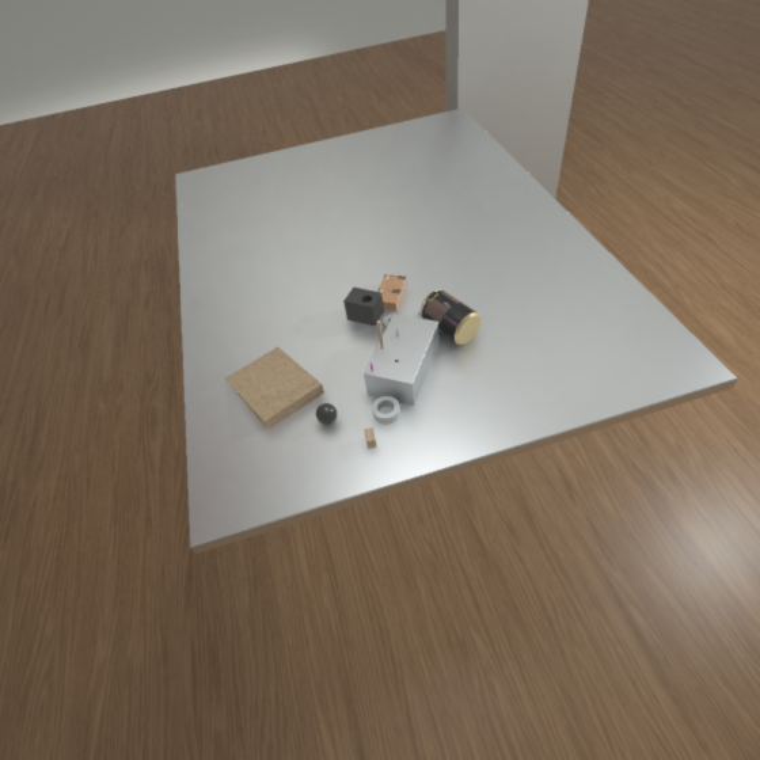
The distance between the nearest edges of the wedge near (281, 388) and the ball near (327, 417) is 4.0 cm.
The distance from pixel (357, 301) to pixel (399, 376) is 24.1 cm.
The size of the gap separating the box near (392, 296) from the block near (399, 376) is 7.8 cm.
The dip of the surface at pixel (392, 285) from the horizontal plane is 1 deg.
